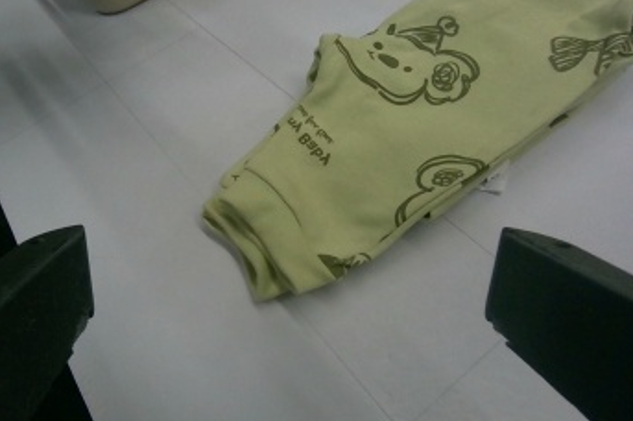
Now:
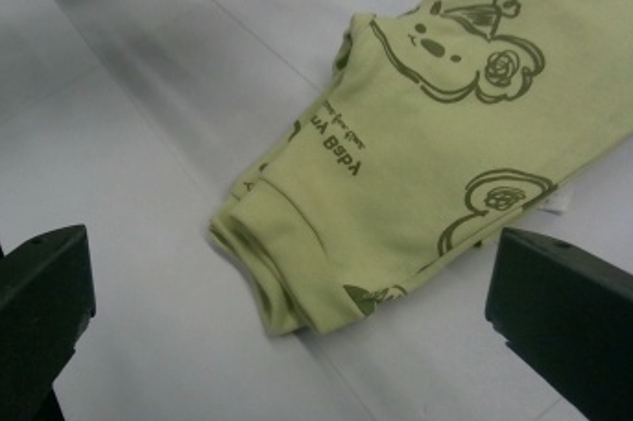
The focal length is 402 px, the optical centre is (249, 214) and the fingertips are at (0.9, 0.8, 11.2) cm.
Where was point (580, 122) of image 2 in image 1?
[507, 116]
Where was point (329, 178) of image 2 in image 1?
[304, 167]
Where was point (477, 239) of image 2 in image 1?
[425, 210]
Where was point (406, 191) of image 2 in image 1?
[369, 175]
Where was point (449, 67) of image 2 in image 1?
[402, 76]
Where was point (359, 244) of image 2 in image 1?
[330, 220]
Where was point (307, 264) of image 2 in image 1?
[286, 237]
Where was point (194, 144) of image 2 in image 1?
[187, 148]
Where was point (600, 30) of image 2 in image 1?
[521, 44]
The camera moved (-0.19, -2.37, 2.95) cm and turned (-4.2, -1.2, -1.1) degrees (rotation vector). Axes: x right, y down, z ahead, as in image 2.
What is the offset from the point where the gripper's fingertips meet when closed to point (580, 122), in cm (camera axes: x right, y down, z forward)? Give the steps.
Same point in image 1: (507, 116)
Lens distortion: small
With the camera's turn undone = (507, 116) rotated by (4.2, 1.2, 1.1) degrees = (527, 88)
Shift in x = 527 − 580 = -53 px
Pixels from centre = 527 − 249 = 278 px
Depth = (focal length × move right − pixels from centre × move ahead) / shift = (402 × (-0.19) − 278 × 2.95) / (-53) = (-76.38 − 820.1) / (-53) = -896.48 / (-53) = 16.9 cm
Right of the camera ≈ 14.1 cm
Down from the camera ≈ -3.9 cm
Offset = (right, down, depth) − fingertips = (14.1, -3.9, 16.9) − (0.9, 0.8, 11.2) = (13.2, -4.7, 5.7) cm
Between the fingers? no
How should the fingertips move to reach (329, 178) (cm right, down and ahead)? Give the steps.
Same point in image 1: (304, 167)
Lens distortion: small
With the camera's turn undone = (304, 167) rotated by (4.2, 1.2, 1.1) degrees = (314, 138)
Shift in y = 138 − 178 = -40 px
Pixels from centre = 138 − 214 = -76 px
Depth = (focal length × move down − pixels from centre × move ahead) / shift = (402 × (-2.37) − (-76) × 2.95) / (-40) = (-952.74 − (-224.2)) / (-40) = -728.54 / (-40) = 18.2 cm
Right of the camera = (x − centre x) × depth / focal length = (329 − 249) × 18.2 / 402 = 3.6 cm
Down from the camera = (y − centre y) × depth / focal length = (178 − 214) × 18.2 / 402 = -1.6 cm
Offset = (right, down, depth) − fingertips = (3.6, -1.6, 18.2) − (0.9, 0.8, 11.2) = (2.7, -2.4, 7.0) cm
Between the fingers? no
